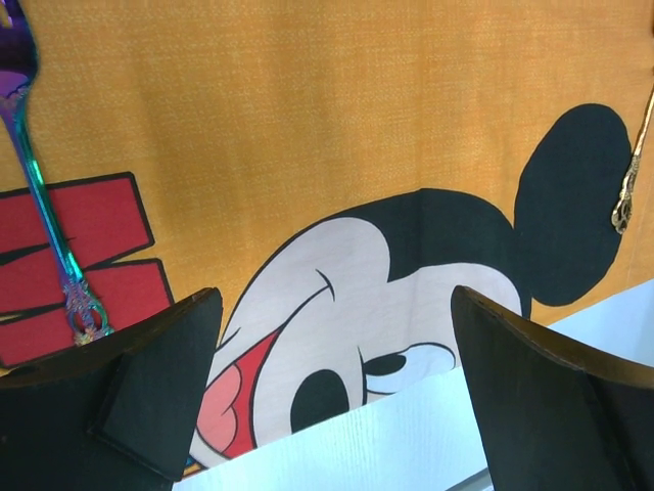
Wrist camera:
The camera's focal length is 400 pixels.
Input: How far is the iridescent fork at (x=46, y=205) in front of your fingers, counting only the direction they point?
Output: 2.9 centimetres
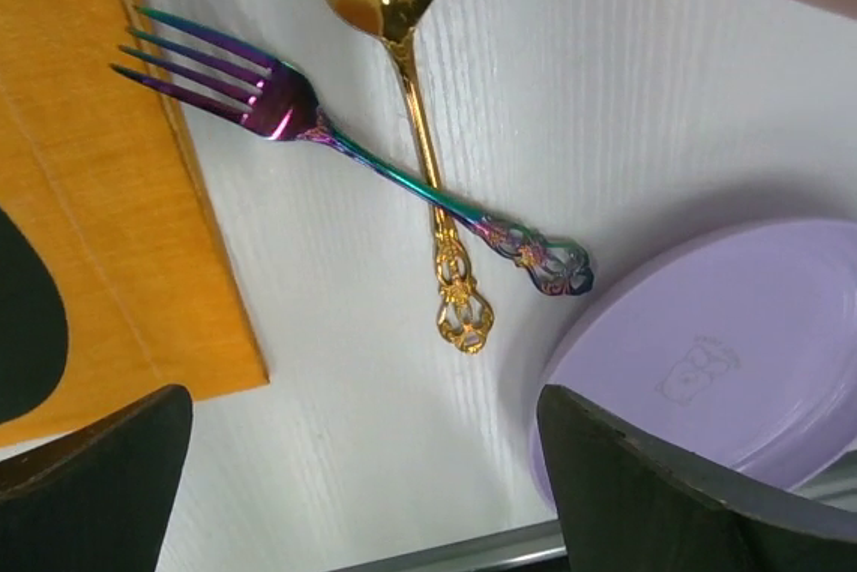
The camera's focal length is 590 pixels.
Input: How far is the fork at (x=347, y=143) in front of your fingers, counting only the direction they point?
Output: 10.3 centimetres
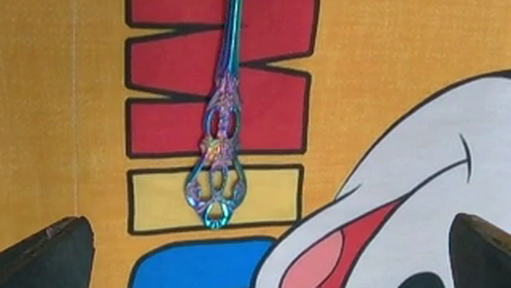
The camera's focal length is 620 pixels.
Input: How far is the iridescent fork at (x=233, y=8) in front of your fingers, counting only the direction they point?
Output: 10.9 centimetres
